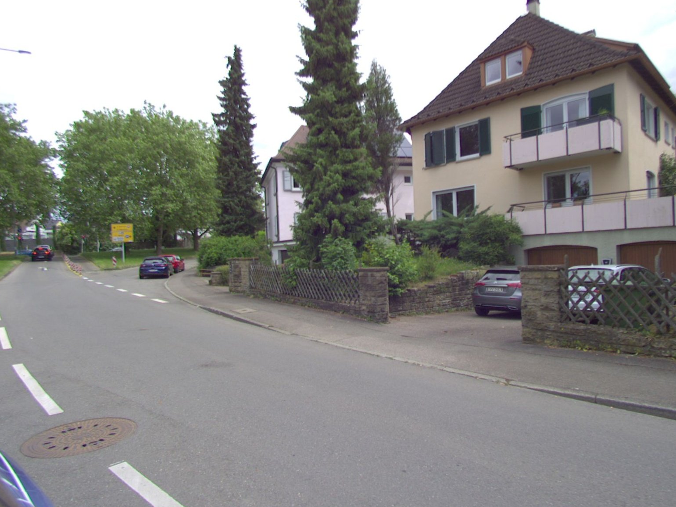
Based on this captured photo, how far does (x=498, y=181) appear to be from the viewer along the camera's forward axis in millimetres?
18535

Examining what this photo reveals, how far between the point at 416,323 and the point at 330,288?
2710 mm

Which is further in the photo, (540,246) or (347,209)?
(540,246)

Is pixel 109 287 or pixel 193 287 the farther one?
pixel 109 287

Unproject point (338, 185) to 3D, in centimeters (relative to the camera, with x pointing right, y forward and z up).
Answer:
(4, 1340, 201)

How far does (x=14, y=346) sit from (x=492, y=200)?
1691 centimetres

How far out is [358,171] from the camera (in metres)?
13.7

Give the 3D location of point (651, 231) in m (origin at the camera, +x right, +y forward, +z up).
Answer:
(9.82, 13.23, 0.66)

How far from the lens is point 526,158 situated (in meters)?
16.2

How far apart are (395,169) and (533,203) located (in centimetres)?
586

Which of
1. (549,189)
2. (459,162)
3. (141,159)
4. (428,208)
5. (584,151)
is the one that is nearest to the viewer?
(584,151)

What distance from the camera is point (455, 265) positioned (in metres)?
15.2

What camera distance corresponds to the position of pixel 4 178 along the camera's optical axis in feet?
153

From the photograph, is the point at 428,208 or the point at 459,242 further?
the point at 428,208

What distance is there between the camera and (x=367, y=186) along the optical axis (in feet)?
46.5

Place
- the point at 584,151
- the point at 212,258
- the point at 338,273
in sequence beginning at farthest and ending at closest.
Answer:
the point at 212,258 > the point at 584,151 > the point at 338,273

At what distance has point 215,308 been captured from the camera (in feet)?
42.4

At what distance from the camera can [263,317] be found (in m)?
10.9

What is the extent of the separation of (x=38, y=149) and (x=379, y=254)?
57270mm

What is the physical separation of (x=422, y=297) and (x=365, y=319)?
293 cm

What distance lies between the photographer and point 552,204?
16.8 meters

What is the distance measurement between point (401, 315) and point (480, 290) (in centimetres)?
235

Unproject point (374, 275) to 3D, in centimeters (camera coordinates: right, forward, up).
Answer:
(85, 1007, -49)
